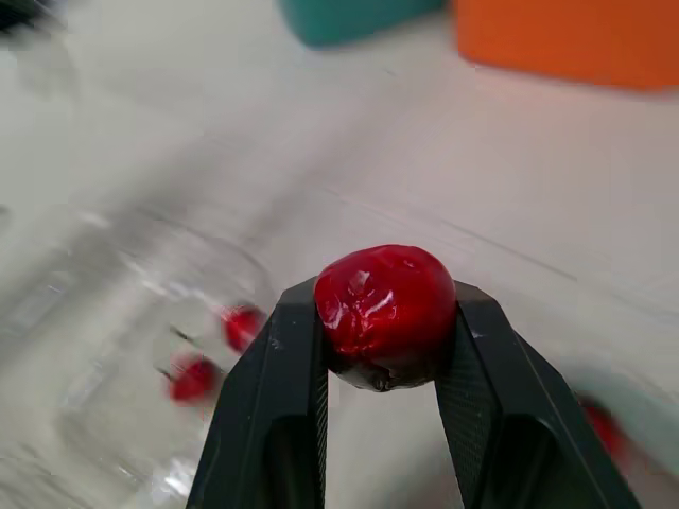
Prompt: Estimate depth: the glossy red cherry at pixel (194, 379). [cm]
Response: Roughly 26.7 cm.

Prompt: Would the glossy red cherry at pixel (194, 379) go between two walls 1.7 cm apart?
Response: No

